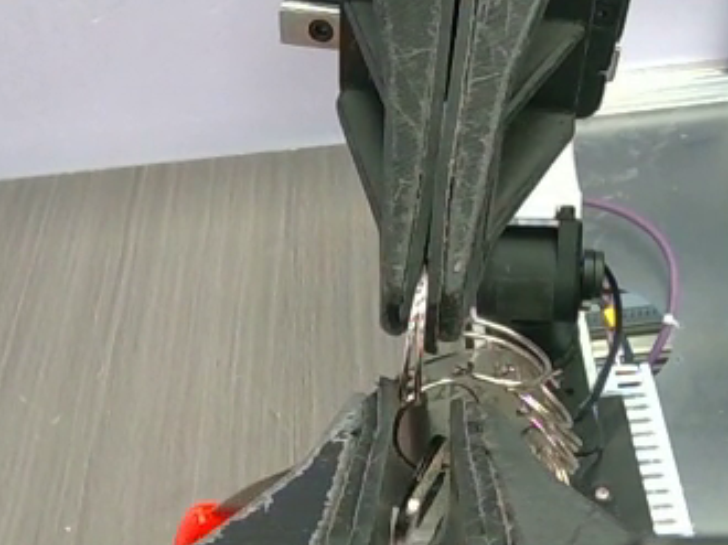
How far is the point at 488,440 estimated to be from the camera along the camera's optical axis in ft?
0.374

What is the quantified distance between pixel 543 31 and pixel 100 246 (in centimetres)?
68.1

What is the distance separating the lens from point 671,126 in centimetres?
78.4

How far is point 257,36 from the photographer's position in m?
0.801

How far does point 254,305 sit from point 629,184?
339 mm

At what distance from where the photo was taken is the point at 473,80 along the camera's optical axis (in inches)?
5.67

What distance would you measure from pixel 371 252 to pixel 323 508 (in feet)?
2.160

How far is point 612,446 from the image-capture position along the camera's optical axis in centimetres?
58.9

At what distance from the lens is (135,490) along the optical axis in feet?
2.071

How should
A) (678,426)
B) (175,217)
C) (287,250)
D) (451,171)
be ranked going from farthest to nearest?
(175,217), (287,250), (678,426), (451,171)

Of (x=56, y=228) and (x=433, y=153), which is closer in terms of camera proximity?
(x=433, y=153)

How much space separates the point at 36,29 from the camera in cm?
79.7

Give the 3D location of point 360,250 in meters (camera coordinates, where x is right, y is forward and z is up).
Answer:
(-0.002, 0.750, 0.018)

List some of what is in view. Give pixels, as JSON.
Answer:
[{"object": "keyring", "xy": [497, 376]}]

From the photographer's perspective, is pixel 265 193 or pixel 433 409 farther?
pixel 265 193

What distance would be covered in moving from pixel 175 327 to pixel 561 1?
589mm

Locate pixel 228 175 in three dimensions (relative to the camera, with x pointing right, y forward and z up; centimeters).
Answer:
(-12.7, 84.1, 9.1)

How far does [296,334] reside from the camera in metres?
0.702
